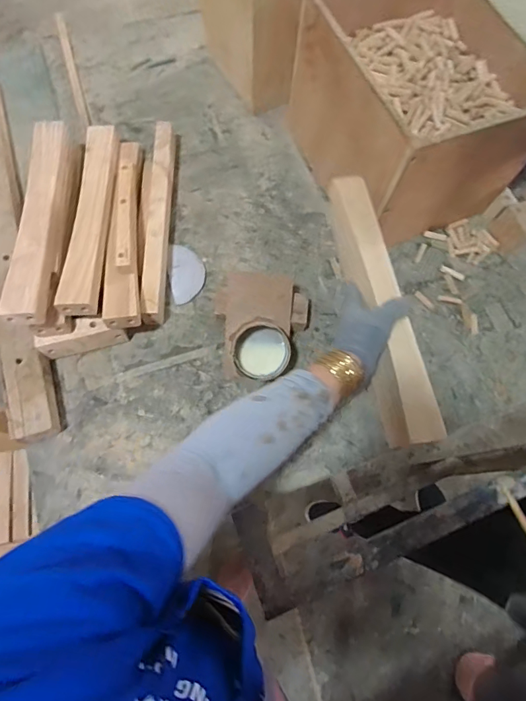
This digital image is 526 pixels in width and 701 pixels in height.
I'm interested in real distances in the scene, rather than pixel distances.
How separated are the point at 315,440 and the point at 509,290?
43.5 cm

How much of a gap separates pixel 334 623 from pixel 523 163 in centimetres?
131.0

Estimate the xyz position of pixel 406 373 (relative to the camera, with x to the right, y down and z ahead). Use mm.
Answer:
(171, 28, 492)

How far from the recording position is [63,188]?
0.659 meters

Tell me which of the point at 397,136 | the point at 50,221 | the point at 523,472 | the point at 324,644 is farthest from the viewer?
the point at 324,644

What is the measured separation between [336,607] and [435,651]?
30.5 centimetres

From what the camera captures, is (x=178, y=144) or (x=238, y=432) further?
(x=178, y=144)

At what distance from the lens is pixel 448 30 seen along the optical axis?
690 millimetres

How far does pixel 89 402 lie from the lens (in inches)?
24.40

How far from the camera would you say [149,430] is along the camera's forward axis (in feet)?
2.007

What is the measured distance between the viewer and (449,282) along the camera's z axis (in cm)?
71.2

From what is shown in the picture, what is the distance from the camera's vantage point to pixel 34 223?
1.911ft

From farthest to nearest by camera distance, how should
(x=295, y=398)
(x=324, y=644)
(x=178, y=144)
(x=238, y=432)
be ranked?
(x=324, y=644), (x=178, y=144), (x=295, y=398), (x=238, y=432)

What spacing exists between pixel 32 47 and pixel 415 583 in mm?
1710

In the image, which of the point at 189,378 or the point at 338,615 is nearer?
the point at 189,378

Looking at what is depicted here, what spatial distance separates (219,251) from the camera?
2.353 feet

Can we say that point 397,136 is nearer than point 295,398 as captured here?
No

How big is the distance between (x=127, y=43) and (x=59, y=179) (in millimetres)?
453

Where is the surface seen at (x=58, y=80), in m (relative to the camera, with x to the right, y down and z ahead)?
(-0.413, -0.546, 0.835)

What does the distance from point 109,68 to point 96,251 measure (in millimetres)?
526

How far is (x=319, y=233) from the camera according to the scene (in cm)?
73.9

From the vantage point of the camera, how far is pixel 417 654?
1.237 m

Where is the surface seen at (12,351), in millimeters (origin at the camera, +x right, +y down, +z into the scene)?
(-360, 1, 595)
